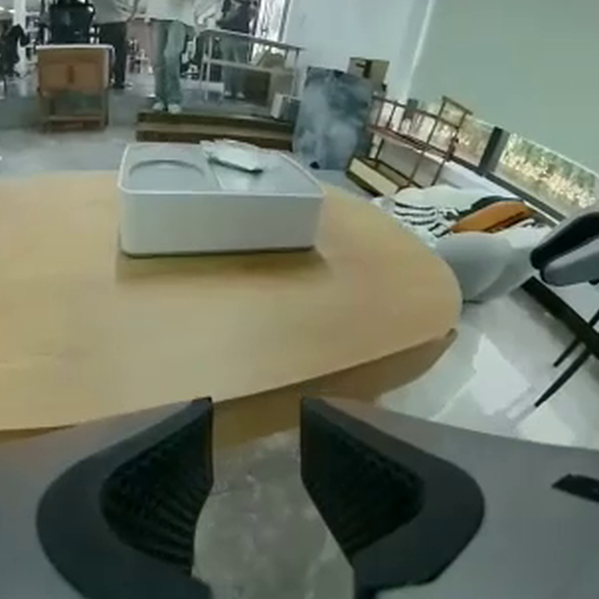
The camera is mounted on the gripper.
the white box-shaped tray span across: 242 millimetres.
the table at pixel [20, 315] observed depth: 240 millimetres.
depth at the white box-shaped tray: 334 millimetres.
